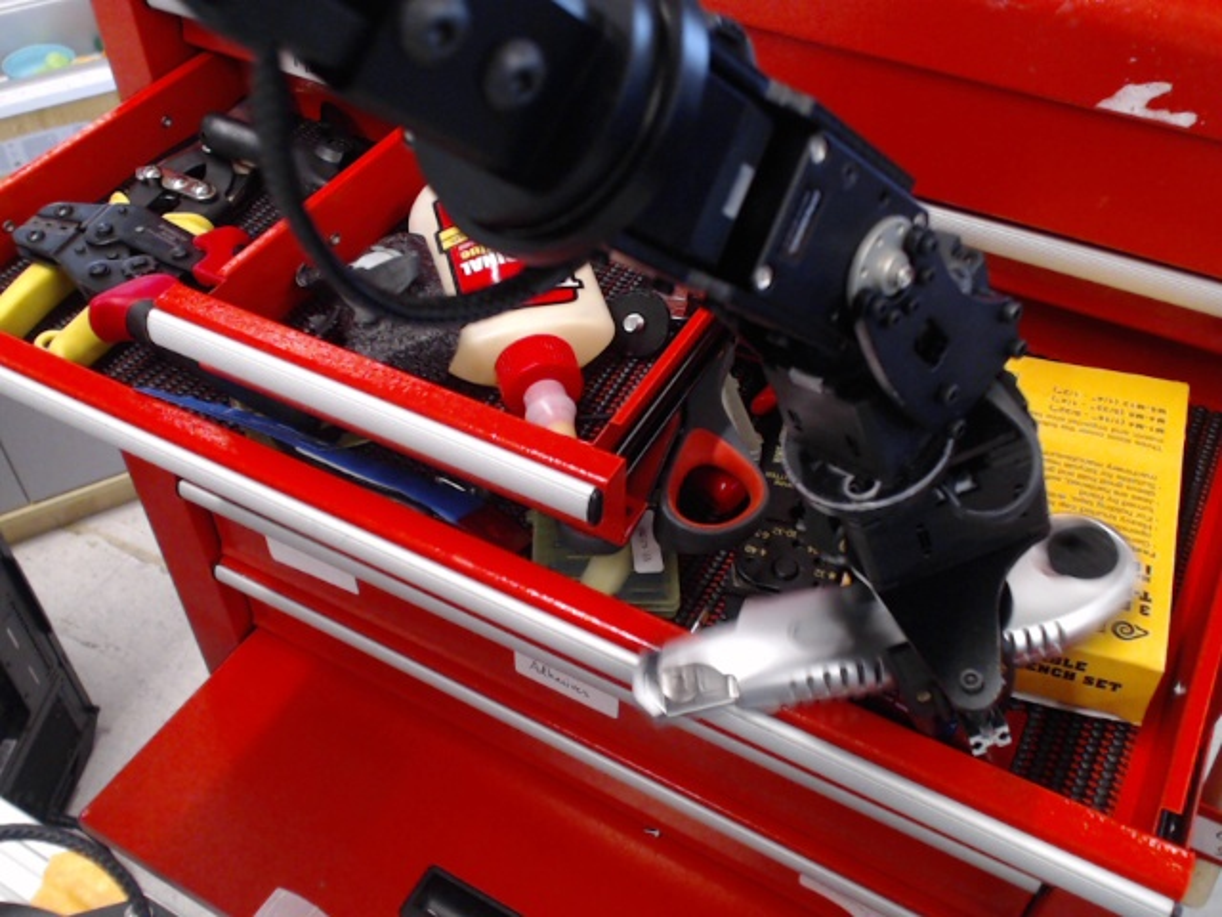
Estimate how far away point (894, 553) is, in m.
0.280
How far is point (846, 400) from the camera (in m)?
0.234
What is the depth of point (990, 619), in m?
0.279
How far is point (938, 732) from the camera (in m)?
0.318
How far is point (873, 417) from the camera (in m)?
0.236
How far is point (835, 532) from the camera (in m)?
0.331
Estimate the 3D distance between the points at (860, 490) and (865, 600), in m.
0.114
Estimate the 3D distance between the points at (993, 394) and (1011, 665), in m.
0.073
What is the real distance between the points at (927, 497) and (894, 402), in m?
0.030
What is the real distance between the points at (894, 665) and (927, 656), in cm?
2.1
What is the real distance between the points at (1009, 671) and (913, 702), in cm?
2.5
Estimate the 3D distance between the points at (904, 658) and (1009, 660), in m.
0.025
